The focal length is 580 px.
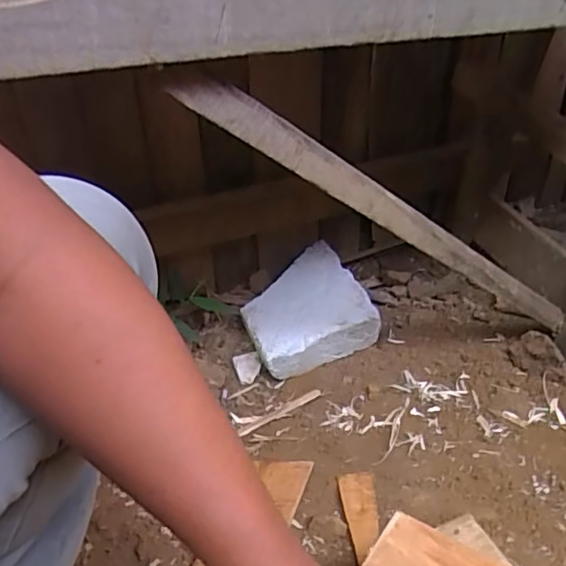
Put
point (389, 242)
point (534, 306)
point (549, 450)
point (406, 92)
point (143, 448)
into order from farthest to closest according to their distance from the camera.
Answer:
1. point (389, 242)
2. point (406, 92)
3. point (534, 306)
4. point (549, 450)
5. point (143, 448)

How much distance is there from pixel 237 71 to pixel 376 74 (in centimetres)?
53.3

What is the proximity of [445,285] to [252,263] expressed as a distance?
366 millimetres

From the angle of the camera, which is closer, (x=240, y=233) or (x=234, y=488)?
(x=234, y=488)

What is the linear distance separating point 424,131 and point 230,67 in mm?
628

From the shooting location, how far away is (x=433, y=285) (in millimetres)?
1077

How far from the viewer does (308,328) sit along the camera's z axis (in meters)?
0.906

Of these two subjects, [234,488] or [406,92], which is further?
[406,92]

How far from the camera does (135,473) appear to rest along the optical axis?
0.931 feet

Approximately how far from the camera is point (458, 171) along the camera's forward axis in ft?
3.353

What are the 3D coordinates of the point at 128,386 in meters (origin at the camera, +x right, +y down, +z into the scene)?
(-0.072, 0.049, 0.272)

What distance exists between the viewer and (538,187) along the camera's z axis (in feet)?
3.785

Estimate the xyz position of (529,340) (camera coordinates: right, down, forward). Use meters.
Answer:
(0.378, 0.089, 0.862)

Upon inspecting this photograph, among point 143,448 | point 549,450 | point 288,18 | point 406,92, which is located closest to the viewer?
point 143,448

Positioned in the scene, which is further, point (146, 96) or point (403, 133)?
point (403, 133)

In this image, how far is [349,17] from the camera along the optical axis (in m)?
0.438

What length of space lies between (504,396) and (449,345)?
0.484 ft

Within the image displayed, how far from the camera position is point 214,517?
0.288 m

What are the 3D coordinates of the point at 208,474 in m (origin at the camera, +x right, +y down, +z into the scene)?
(-0.037, 0.096, 0.287)

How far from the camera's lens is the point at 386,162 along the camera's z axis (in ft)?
3.325

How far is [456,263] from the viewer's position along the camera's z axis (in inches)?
27.70

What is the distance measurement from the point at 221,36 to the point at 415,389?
0.588m

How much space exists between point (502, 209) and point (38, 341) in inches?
35.64
